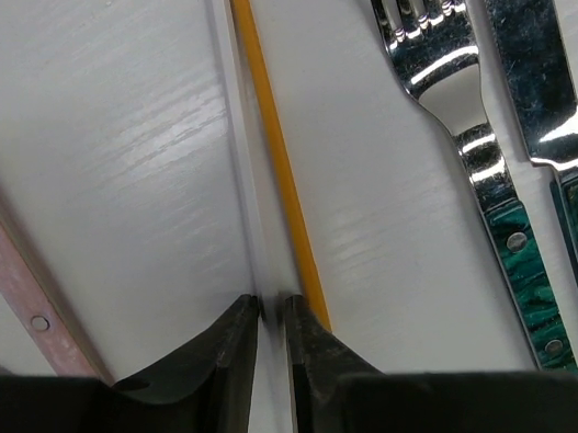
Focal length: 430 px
how far is the hand from the dark-handled fork seen at <430, 46> at the finger tips
Answer in millimeters. Roughly is fine.

roughly 91 millimetres

